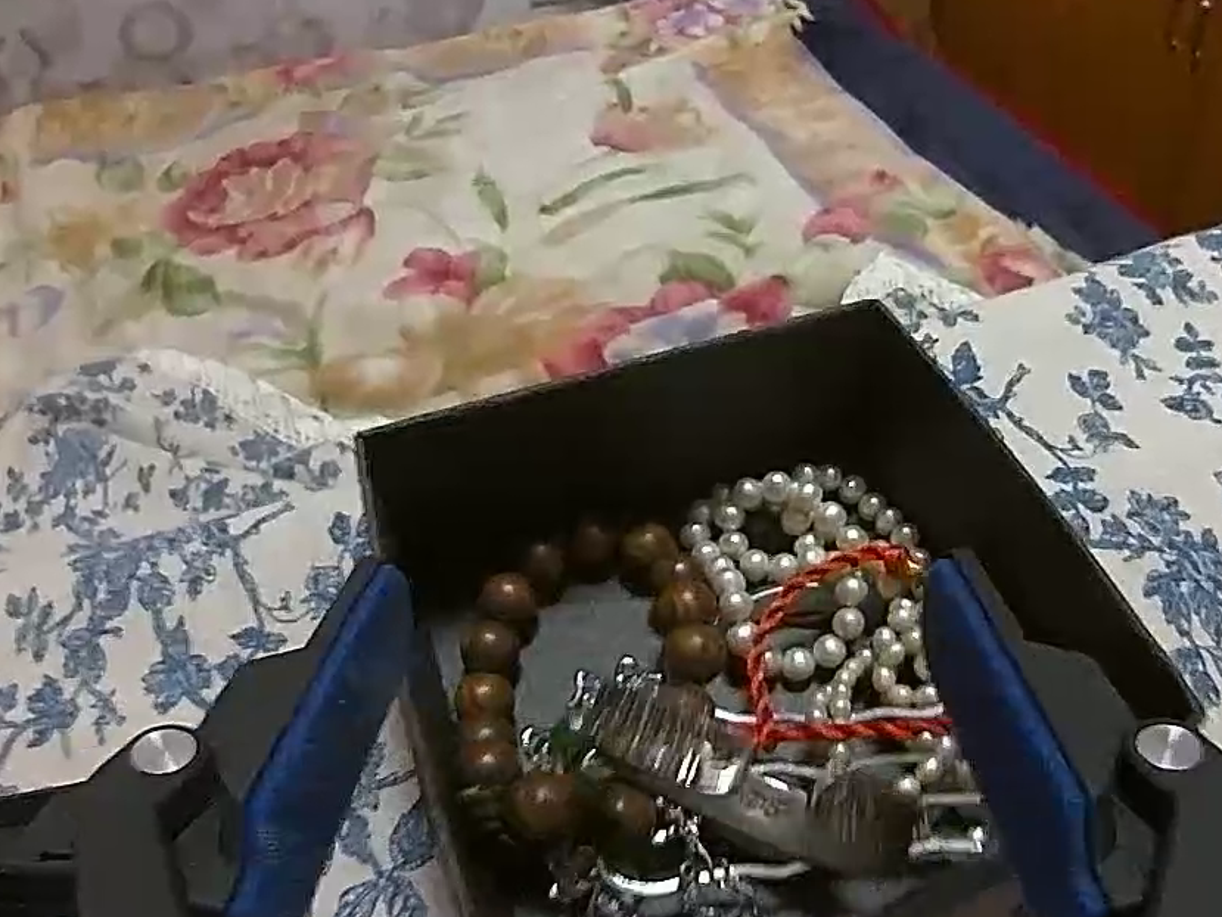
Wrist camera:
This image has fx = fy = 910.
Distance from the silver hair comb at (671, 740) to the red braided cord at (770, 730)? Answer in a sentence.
Measured in 3D, the distance from the red braided cord at (770, 730) to the silver hair comb at (671, 740) is 2.2 cm.
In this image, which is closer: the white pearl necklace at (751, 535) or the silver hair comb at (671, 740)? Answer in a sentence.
Between the white pearl necklace at (751, 535) and the silver hair comb at (671, 740), the lens is nearest to the silver hair comb.
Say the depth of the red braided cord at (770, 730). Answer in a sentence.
The distance from the camera to the red braided cord at (770, 730) is 17.2 cm.
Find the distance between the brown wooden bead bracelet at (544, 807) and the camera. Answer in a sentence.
Looking through the camera, the brown wooden bead bracelet at (544, 807) is about 14.9 cm away.
